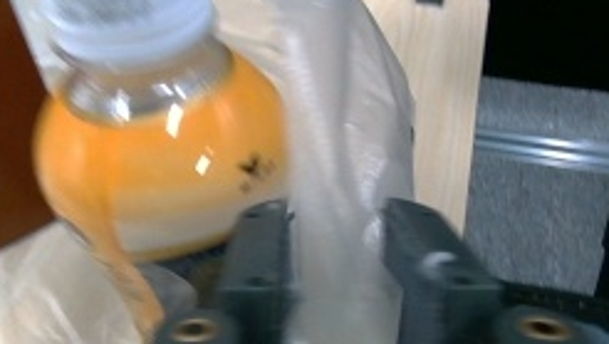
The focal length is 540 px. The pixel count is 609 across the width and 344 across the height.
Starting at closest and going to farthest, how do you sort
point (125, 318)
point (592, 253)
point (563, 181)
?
1. point (125, 318)
2. point (592, 253)
3. point (563, 181)

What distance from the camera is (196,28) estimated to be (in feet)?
0.331

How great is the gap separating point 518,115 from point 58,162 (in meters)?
1.233

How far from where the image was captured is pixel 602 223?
1.012 m

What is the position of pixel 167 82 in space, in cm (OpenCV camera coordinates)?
(-2.6, -1.7, 10.4)

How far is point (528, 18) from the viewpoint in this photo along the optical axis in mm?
1012

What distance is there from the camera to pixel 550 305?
36.9 centimetres

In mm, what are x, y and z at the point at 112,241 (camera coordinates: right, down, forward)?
(-40, 15, 111)

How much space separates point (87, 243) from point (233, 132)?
41mm

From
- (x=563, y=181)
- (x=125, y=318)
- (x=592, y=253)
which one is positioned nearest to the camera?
(x=125, y=318)

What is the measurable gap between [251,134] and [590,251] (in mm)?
1012

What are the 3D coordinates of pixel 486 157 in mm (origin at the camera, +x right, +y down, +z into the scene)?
(382, -30, 1143)

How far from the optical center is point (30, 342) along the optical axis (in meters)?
0.220

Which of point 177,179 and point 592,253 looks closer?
point 177,179

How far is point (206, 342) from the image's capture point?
6.5 centimetres

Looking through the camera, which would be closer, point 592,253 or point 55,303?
point 55,303

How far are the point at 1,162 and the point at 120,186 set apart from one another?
0.104 meters

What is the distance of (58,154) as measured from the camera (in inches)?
4.25

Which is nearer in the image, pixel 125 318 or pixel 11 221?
pixel 11 221

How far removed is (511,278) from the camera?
92.9 cm

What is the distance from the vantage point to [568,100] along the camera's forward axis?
49.28 inches

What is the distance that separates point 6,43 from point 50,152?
0.076m

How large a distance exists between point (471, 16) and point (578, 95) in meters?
0.997
